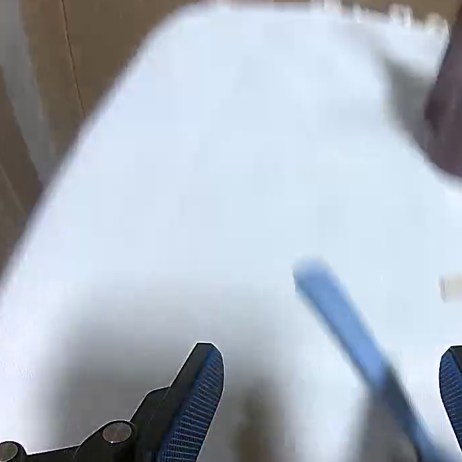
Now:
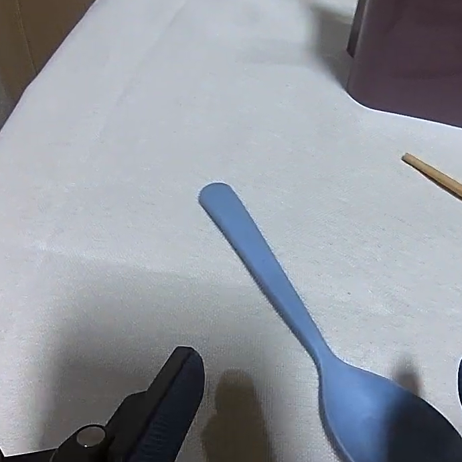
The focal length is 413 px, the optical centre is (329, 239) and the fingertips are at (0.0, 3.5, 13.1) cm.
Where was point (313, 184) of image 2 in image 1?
[408, 263]
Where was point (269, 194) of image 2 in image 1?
[366, 275]
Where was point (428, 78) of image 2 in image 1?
out of view
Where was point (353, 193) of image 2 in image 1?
[447, 273]
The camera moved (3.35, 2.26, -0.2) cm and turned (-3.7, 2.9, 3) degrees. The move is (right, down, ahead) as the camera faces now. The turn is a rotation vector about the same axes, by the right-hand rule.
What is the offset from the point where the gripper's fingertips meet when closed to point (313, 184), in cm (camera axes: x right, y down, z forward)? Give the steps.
Same point in image 1: (408, 263)
Lens distortion: small
Without the rotation = (408, 263) rotated by (3.7, -2.9, -3) degrees = (387, 233)
Shift in x = 387 − 313 = 74 px
Pixels from centre = 387 − 329 = 58 px
Depth = (focal length × move right − pixels from centre × move ahead) / shift = (413 × 3.35 − 58 × (-0.2)) / 74 = (1383.55 − (-11.6)) / 74 = 1395.15 / 74 = 18.9 cm
Right of the camera = (x − centre x) × depth / focal length = (313 − 329) × 18.9 / 413 = -0.7 cm
Down from the camera = (y − centre y) × depth / focal length = (184 − 239) × 18.9 / 413 = -2.5 cm
Offset = (right, down, depth) − fingertips = (-0.7, -2.5, 18.9) − (0.0, 3.5, 13.1) = (-0.7, -6.0, 5.8) cm
Would the fingertips close on that exact spot? no
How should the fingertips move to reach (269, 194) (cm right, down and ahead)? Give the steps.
Same point in image 1: (366, 275)
Lens distortion: small
Without the rotation = (366, 275) rotated by (3.7, -2.9, -3) degrees = (346, 247)
Shift in x = 346 − 269 = 77 px
Pixels from centre = 346 − 329 = 17 px
Depth = (focal length × move right − pixels from centre × move ahead) / shift = (413 × 3.35 − 17 × (-0.2)) / 77 = (1383.55 − (-3.4)) / 77 = 1386.95 / 77 = 18.0 cm
Right of the camera = (x − centre x) × depth / focal length = (269 − 329) × 18.0 / 413 = -2.6 cm
Down from the camera = (y − centre y) × depth / focal length = (194 − 239) × 18.0 / 413 = -2.0 cm
Offset = (right, down, depth) − fingertips = (-2.6, -2.0, 18.0) − (0.0, 3.5, 13.1) = (-2.6, -5.5, 4.9) cm
Would the fingertips close on that exact spot? no
